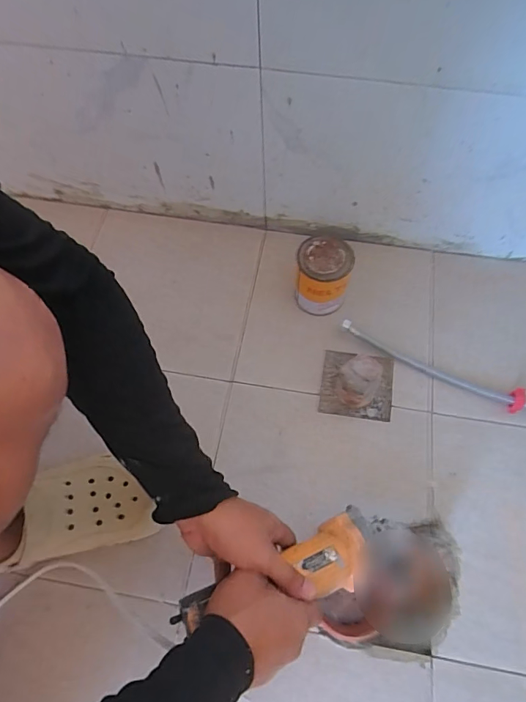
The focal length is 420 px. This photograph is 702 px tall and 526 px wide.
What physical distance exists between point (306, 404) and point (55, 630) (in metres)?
0.409

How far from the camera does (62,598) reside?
0.506 m

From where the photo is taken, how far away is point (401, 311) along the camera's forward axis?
2.101ft

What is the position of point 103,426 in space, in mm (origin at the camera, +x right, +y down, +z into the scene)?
(-144, 68, 381)

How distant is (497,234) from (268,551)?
55.0cm

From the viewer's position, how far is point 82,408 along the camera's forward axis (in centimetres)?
38.1

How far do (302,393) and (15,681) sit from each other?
47.1 centimetres

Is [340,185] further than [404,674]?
Yes

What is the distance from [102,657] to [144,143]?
0.662 m

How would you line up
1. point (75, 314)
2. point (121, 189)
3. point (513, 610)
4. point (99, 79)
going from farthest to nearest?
point (121, 189) > point (99, 79) > point (513, 610) > point (75, 314)

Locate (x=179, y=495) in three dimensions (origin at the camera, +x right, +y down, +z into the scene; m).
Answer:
(-0.074, 0.129, 0.376)

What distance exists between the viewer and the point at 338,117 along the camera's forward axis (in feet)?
1.645

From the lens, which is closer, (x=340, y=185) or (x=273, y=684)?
(x=273, y=684)

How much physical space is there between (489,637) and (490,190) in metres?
0.547

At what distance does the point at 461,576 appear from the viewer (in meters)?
0.498

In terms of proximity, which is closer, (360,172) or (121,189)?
(360,172)

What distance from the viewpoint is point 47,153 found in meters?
0.644

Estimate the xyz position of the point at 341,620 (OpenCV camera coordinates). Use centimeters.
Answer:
(9.9, 33.7, 52.0)

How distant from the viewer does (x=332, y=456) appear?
570mm

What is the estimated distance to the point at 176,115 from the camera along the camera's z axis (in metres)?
0.554

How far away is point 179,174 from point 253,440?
41.9cm

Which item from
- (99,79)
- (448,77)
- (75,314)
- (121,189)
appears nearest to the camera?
(75,314)

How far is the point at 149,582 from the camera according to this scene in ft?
1.677
